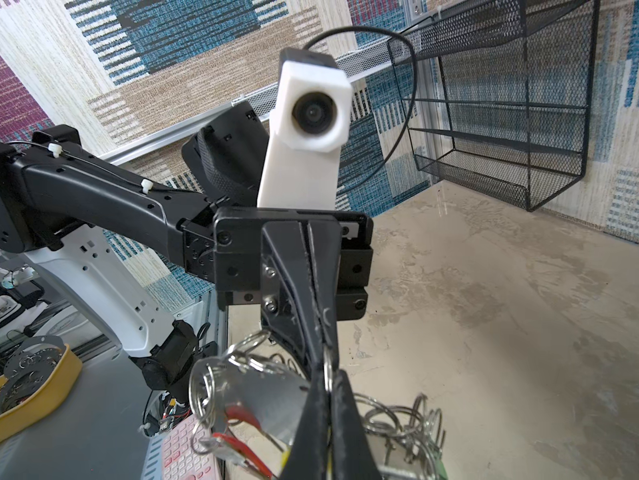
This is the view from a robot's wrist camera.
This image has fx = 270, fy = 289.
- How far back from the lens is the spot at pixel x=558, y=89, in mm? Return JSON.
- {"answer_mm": 444}
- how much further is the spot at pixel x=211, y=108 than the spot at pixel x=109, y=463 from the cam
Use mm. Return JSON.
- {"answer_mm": 152}
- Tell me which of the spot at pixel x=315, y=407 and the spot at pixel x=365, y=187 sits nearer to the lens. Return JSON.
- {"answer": "spot at pixel x=315, y=407"}
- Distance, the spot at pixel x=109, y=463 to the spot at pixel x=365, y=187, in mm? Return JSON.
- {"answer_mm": 784}
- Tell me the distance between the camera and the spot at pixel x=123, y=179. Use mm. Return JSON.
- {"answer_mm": 281}
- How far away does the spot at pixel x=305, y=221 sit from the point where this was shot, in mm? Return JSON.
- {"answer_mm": 155}
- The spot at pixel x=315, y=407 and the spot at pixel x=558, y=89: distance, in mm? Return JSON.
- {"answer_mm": 623}
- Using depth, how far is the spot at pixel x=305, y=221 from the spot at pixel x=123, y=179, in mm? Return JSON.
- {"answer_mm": 233}
